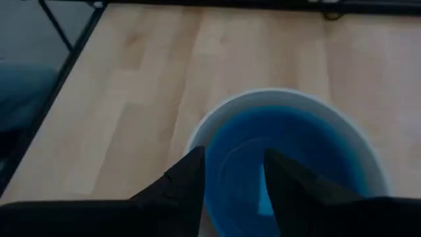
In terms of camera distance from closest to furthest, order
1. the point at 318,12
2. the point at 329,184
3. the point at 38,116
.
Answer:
the point at 329,184 → the point at 38,116 → the point at 318,12

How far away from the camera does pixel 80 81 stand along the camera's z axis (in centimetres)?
34.6

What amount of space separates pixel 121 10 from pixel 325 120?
1.397 feet

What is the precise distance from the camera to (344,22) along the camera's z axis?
36.9cm

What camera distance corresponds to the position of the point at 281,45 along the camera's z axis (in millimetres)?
353

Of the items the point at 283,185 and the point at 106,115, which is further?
the point at 106,115

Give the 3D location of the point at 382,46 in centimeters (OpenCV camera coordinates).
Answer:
(27.4, -11.6, 34.0)

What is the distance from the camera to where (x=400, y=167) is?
0.841ft

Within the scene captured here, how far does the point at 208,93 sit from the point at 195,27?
14.5cm

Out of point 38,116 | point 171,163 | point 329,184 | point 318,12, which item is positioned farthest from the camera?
point 318,12

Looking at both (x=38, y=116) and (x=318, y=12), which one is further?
(x=318, y=12)

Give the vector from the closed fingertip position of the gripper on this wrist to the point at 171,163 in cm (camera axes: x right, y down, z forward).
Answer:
(-6.2, 3.8, 16.7)

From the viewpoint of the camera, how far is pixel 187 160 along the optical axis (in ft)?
0.283

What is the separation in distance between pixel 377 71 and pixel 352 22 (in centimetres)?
10.7

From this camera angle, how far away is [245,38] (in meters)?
0.364

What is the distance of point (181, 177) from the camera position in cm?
7.2

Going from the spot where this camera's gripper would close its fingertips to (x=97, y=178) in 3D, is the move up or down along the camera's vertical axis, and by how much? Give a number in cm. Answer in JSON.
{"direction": "down", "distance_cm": 5.8}

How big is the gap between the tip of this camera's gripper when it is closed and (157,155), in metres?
0.194

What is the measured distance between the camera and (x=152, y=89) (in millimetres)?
329

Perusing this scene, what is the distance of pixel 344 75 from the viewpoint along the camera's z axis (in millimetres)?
319

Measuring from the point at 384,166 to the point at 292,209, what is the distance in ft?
0.862

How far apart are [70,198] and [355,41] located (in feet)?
1.566

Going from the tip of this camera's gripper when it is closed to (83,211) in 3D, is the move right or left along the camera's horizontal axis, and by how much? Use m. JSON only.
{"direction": "left", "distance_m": 0.033}

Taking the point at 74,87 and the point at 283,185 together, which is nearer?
the point at 283,185

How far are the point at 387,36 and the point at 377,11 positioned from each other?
0.183 feet

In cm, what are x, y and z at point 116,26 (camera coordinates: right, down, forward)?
(-17.9, -17.6, 40.0)

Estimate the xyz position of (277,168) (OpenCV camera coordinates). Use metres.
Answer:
(0.026, 0.019, 0.083)
